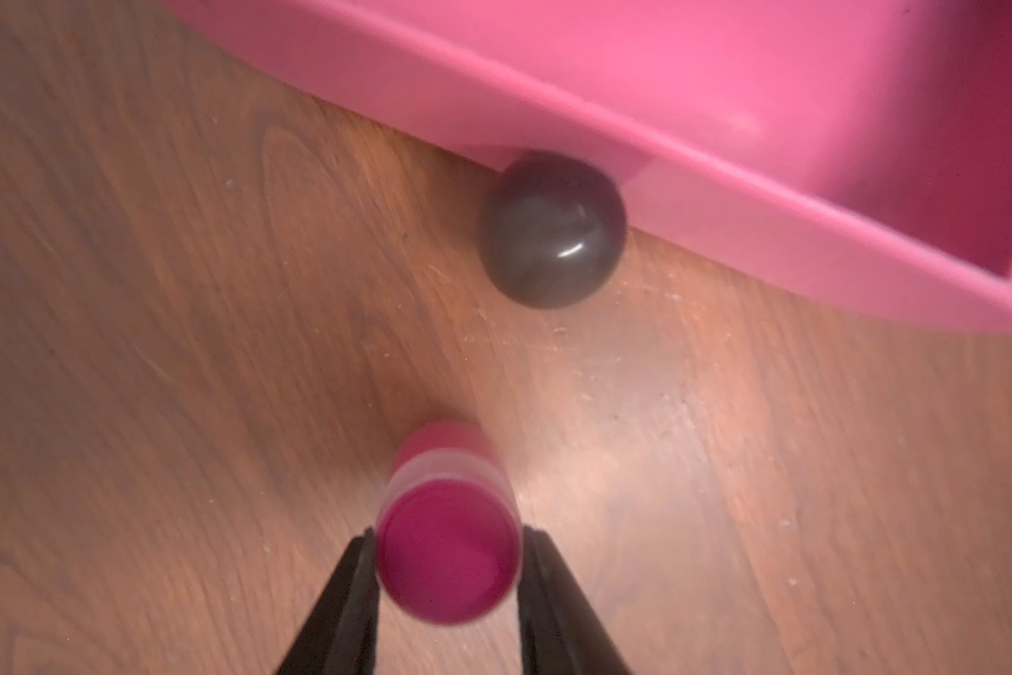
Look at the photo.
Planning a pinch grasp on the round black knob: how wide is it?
Roughly 3.0 centimetres.
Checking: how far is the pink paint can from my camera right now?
Maybe 8.5 centimetres.
